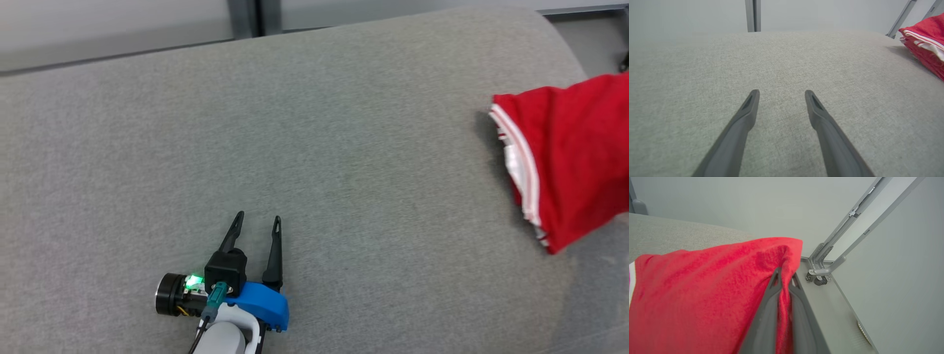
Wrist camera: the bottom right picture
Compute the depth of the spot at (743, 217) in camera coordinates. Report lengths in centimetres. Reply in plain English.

Depth: 61.3 cm.

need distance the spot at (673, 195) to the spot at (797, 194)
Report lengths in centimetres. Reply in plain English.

About 53.3 cm, straight-line.

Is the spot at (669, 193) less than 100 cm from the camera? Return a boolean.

true

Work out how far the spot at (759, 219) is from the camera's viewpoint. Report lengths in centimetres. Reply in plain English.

Looks like 64.1 cm.

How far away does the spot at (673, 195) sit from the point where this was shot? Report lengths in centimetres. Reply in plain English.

46.0 cm or so.

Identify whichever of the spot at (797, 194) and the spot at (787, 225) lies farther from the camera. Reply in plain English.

That would be the spot at (787, 225).

